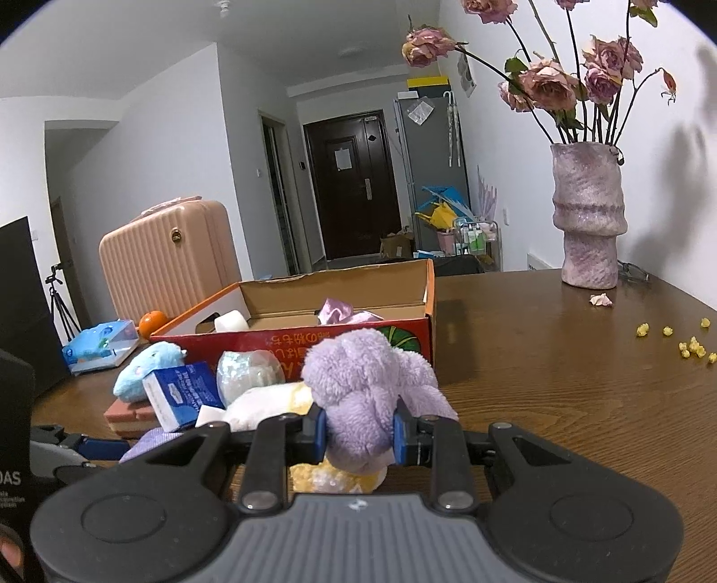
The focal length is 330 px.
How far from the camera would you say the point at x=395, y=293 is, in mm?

Estimated at 500mm.

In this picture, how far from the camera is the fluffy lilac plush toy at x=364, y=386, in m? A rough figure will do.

0.12m.

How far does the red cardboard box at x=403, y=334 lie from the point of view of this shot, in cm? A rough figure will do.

It's about 28cm away.

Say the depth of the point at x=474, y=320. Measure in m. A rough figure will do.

0.42m.

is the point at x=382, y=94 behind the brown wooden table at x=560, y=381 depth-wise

Yes.

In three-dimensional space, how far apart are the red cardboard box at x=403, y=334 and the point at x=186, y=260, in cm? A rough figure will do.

They're about 47cm apart.

